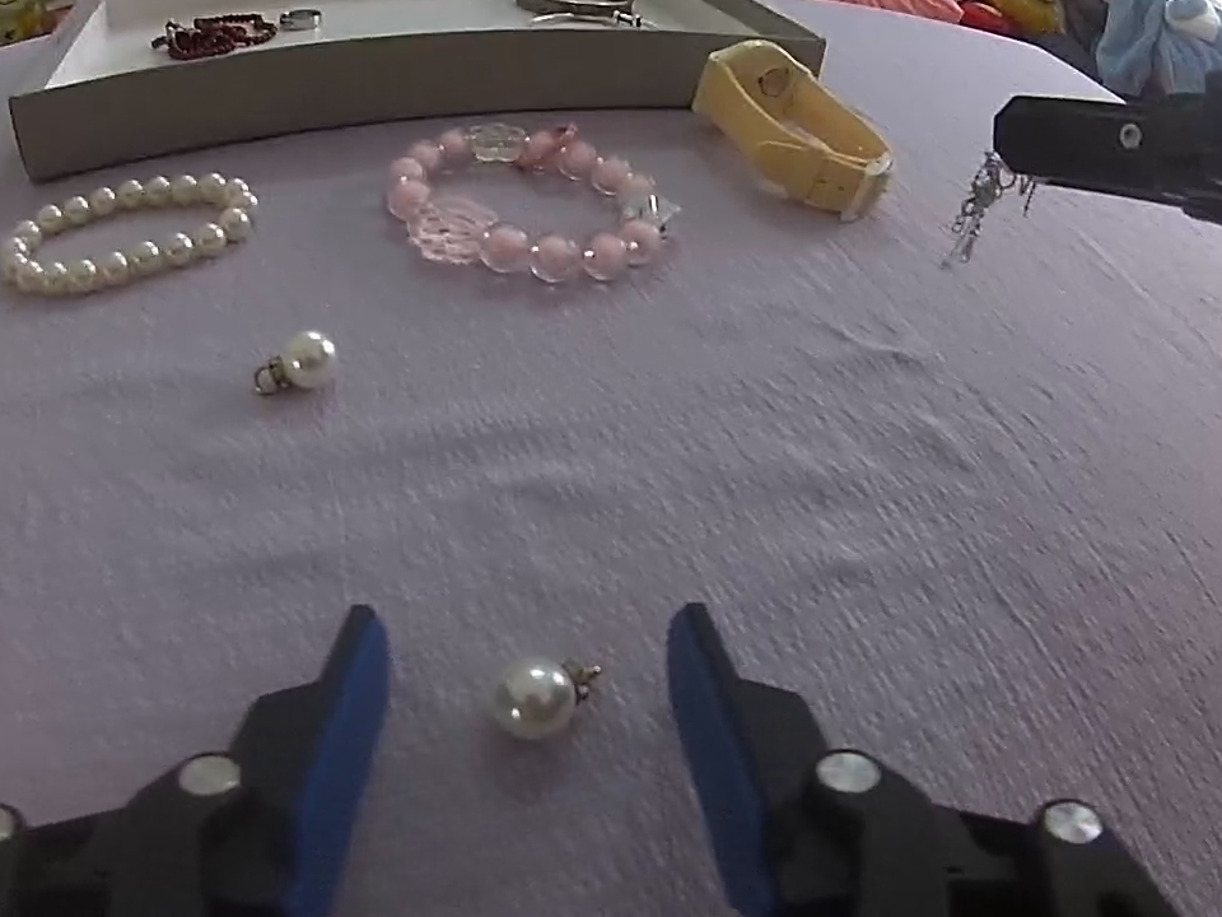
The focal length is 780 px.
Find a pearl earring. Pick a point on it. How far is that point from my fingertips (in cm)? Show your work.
Where the fingertips would meet: pixel (529, 641), depth ≈ 13.1 cm
Pearl earring: pixel (537, 698), depth ≈ 11.6 cm
Forward = object depth - fingertip depth = 11.6 - 13.1 = -1.5 cm
Right of the fingertips ≈ 0.1 cm
Down from the fingertips ≈ 0.6 cm
Straight-line distance = √(forward² + right² + down²) = √((-1.5)² + 0.1² + 0.6²) = 1.6 cm
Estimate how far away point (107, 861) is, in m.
0.064
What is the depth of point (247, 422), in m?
0.160
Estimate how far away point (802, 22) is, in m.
0.448
